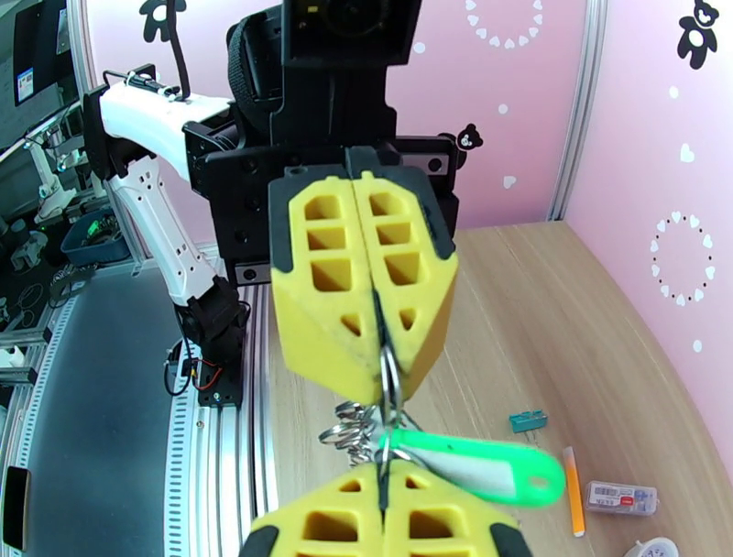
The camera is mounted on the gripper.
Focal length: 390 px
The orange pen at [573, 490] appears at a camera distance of forty centimetres.
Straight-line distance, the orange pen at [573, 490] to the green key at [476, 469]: forty-five centimetres.
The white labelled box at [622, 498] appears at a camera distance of thirty-seven centimetres.
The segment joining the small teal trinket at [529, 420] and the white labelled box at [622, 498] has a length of nineteen centimetres.
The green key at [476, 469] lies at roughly nine centimetres from the camera.
